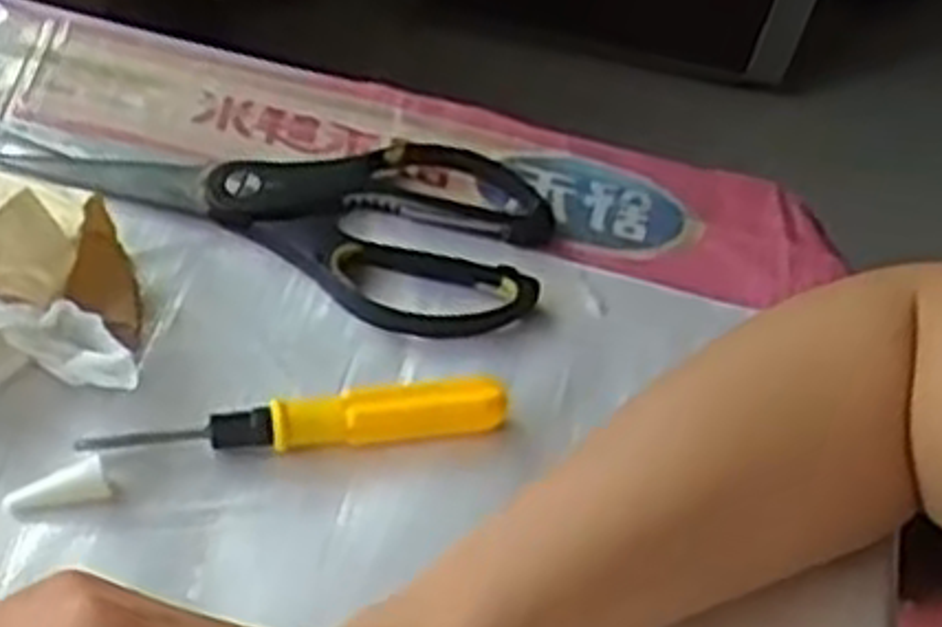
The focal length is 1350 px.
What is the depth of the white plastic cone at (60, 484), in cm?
43.4
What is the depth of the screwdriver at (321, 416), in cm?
45.5
